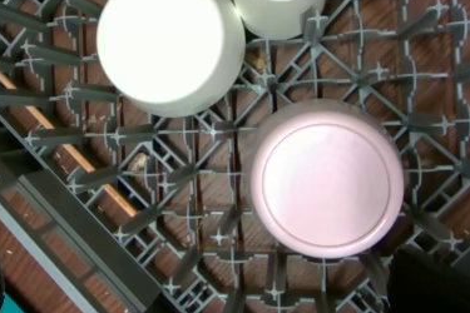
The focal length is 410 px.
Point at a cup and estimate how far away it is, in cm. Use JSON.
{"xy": [326, 168], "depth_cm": 27.0}
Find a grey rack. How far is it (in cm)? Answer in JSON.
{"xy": [153, 254], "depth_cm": 38.4}
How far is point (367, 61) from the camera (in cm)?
34.8
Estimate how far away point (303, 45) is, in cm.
35.2
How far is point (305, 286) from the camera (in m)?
0.360
